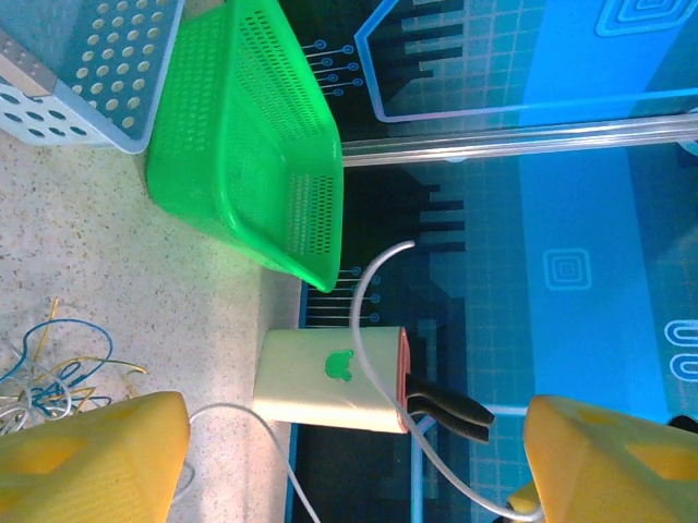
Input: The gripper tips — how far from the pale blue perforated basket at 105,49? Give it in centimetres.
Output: It's 31.7 centimetres.
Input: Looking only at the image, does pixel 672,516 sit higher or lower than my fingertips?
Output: Pixel 672,516 is lower in the image.
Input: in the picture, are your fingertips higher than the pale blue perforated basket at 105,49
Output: No.
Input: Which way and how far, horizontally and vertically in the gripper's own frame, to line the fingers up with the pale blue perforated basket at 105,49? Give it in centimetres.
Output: It's 17.4 centimetres left and 7.1 centimetres up in the gripper's frame.
